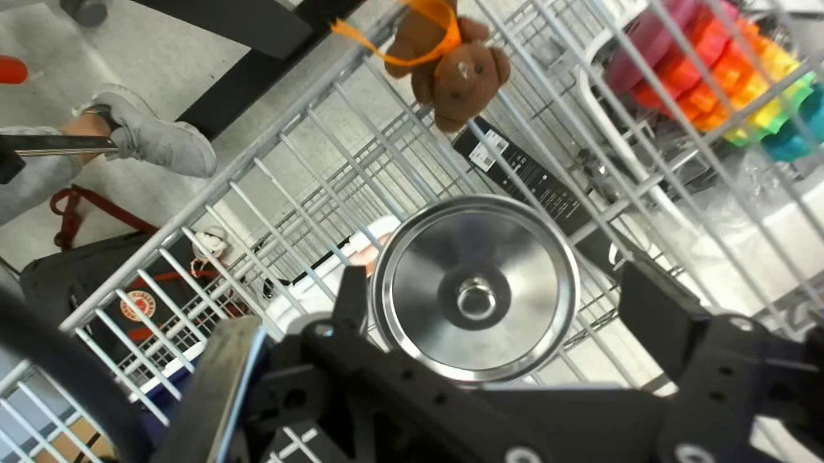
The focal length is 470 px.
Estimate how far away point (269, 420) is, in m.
0.112
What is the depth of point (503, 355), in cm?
25.4
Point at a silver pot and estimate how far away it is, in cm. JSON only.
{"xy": [575, 283], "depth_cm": 23.5}
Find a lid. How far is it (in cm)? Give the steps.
Location: (437, 257)
Edges: (387, 243), (566, 329)
Span in pixels = √((566 − 387)² + (329 − 243)²) = 199 px
Physical span ≈ 10.2 cm
Depth = focal length × physical span ÷ span in pixels = 470 × 10.2 ÷ 199 = 24.1 cm
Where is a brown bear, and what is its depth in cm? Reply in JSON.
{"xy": [467, 81], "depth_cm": 21.2}
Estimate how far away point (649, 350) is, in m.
0.142
